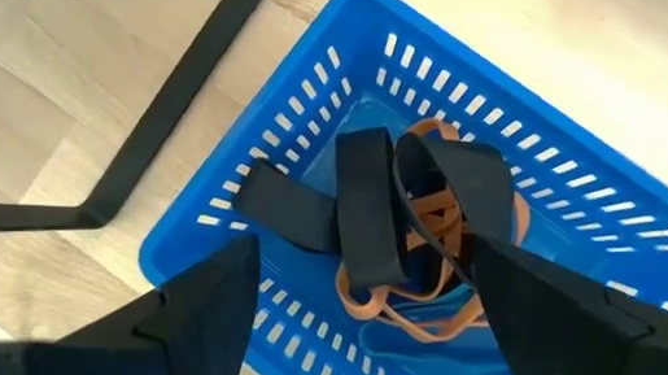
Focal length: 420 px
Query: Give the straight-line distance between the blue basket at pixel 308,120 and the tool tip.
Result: 6.7cm
